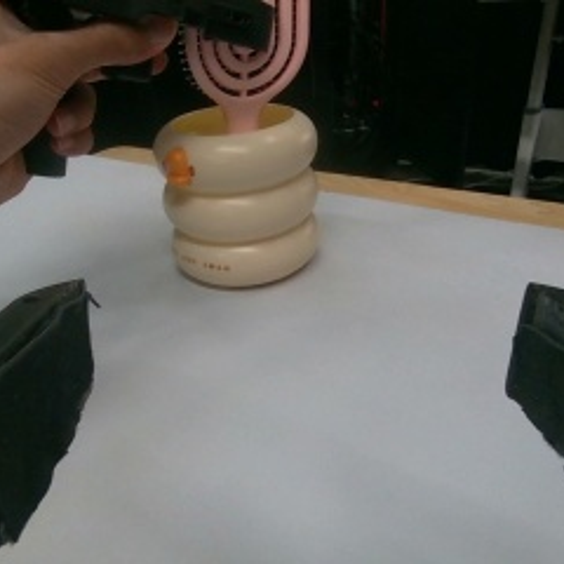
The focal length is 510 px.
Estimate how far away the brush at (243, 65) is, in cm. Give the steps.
True span ≈ 6.4 cm
Endpoints: (189, 65), (299, 65)
Span in the image = 299 - 189 = 110 px
Distance = focal length · true span / span in the image = 510 · 6.4 / 110 = 29.7 cm
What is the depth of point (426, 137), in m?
1.831
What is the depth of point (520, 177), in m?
1.552
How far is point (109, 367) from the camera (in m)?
0.278
